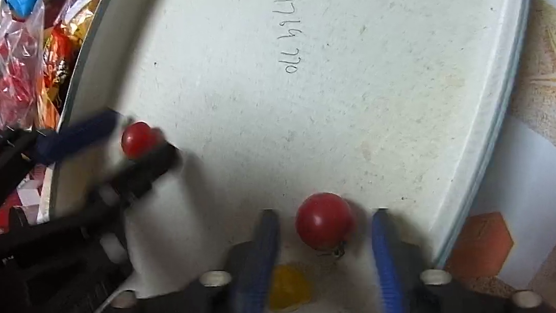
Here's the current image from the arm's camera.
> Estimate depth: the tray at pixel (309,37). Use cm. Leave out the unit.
13.8
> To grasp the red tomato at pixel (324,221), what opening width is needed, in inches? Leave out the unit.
0.9
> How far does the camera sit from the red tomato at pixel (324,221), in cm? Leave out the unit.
11.4
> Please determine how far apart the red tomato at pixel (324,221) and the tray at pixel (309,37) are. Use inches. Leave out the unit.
3.2
